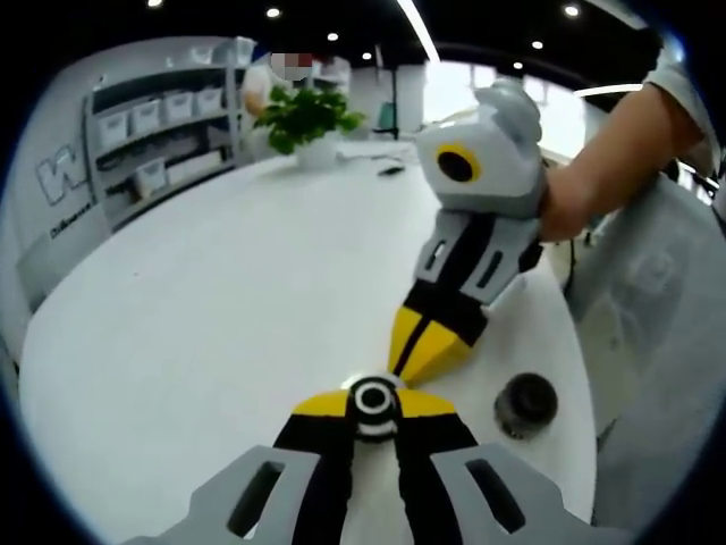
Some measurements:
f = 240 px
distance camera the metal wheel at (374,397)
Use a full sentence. The metal wheel at (374,397) has a depth from the camera of 11.3 cm.
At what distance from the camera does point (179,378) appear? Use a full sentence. Point (179,378) appears at a camera distance of 13.6 cm.
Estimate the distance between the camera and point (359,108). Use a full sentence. The camera's distance to point (359,108) comes out to 384.1 cm.
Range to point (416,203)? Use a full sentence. From the lens, point (416,203) is about 42.1 cm away.
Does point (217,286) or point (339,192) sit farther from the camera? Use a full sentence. As for point (217,286) and point (339,192), the farther away is point (339,192).
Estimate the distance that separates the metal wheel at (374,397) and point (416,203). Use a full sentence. The real-world distance between the metal wheel at (374,397) and point (416,203) is approximately 37.6 cm.
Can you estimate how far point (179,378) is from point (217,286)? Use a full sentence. The Euclidean distance from point (217,286) to point (179,378) measures 12.3 cm.
